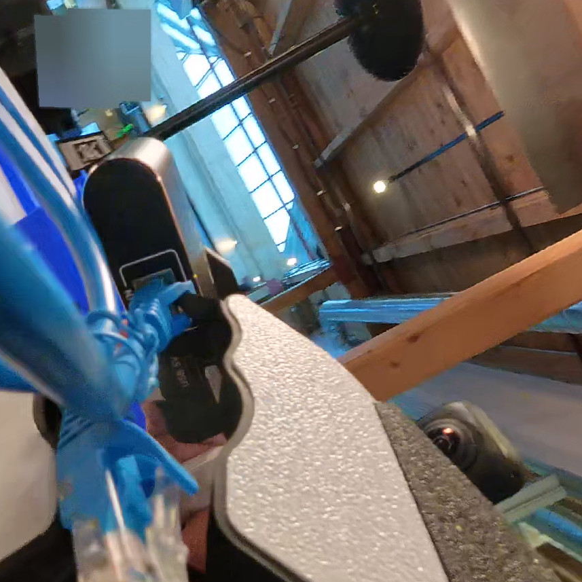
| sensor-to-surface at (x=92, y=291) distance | 9.9 cm |
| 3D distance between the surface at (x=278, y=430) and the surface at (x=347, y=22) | 186.7 cm |
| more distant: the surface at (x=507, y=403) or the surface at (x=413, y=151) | The surface at (x=413, y=151) |
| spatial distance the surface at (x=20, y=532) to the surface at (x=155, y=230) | 12.3 cm |
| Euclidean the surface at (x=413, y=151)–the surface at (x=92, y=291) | 541.1 cm |
